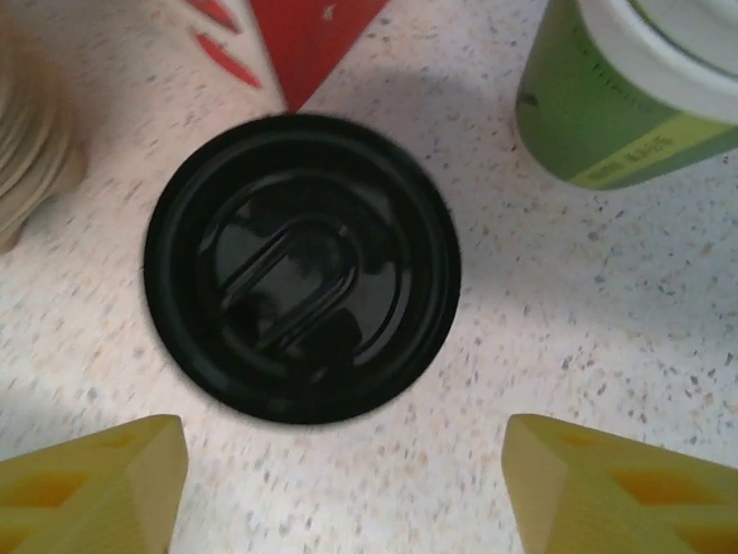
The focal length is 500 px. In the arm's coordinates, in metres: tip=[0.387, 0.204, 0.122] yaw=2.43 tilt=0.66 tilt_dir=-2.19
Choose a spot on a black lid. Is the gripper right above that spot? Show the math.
Black lid: at (302, 256)
Spot straight below the gripper: (354, 413)
Gap right in the image: about -0.018 m
Gap up in the image: about 0.048 m
Image right, in the arm's axes = (cos(yaw), sin(yaw)) = (cos(2.43), sin(2.43)) = (-0.757, 0.653)
Image up, in the arm's axes = (-sin(yaw), cos(yaw)) = (-0.653, -0.757)
Move = gap right * image right + gap up * image up = -0.018 * (-0.757, 0.653) + 0.048 * (-0.653, -0.757) = (-0.018, -0.048) m
Target = tip + move = (0.387, 0.204) + (-0.018, -0.048) = (0.369, 0.156) m
Distance to move = sqrt((-0.018)^2 + (-0.048)^2) = 0.051 m
Lined up (within 0.02 m)? 0.051 >= 0.02, so no
